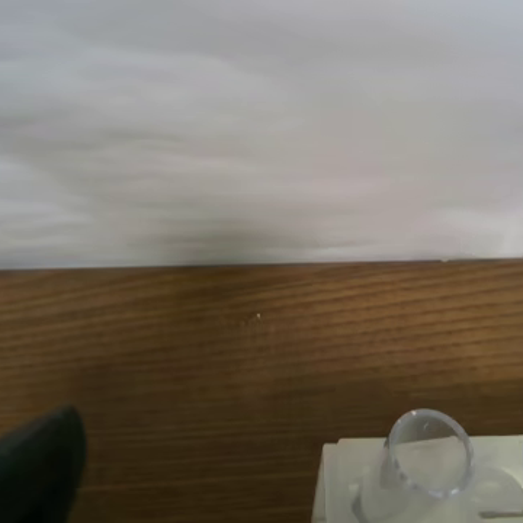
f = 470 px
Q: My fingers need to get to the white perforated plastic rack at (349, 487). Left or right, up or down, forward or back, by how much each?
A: right: 11mm, down: 36mm, forward: 17mm
